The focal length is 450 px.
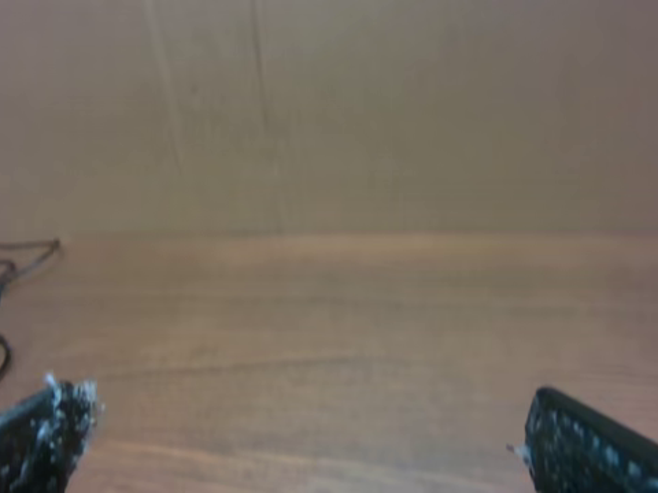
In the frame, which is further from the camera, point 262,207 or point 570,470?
point 262,207

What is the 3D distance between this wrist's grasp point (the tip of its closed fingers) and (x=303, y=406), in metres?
0.356

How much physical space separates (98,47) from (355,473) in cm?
61.3

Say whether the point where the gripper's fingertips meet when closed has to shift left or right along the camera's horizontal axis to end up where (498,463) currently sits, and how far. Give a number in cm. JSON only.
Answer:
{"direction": "right", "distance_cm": 14.2}

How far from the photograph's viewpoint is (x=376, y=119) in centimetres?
60.2

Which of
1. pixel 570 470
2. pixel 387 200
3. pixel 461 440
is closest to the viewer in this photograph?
pixel 570 470

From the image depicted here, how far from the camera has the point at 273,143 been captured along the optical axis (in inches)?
25.06

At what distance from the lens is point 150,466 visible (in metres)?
0.385

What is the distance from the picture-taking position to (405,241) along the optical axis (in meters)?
0.665

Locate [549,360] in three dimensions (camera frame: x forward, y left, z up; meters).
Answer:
(0.455, -0.221, -0.115)

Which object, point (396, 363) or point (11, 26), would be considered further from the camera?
point (11, 26)

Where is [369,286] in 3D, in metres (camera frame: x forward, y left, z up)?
(0.580, -0.052, -0.052)

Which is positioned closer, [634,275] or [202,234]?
[634,275]

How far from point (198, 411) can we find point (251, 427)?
6.0 centimetres

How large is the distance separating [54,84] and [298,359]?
53.3cm

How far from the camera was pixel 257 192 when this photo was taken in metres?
0.681

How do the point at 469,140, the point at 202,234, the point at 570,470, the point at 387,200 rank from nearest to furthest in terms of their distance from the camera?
the point at 570,470 → the point at 469,140 → the point at 387,200 → the point at 202,234

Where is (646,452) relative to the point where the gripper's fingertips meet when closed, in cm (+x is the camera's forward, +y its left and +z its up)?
(-2.7, -5.1, 0.3)

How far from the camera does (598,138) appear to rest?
58.1cm

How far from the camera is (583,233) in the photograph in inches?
25.55

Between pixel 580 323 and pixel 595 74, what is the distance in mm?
299

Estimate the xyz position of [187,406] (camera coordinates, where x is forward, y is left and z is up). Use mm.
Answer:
(438, 142, -159)

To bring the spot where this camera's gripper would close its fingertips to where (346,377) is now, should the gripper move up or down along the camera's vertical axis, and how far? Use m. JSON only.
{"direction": "down", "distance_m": 0.099}

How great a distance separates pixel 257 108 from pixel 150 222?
278 millimetres

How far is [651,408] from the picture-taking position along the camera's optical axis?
40.0 centimetres

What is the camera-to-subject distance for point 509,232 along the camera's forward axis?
66.5 cm

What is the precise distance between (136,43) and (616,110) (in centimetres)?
62.4
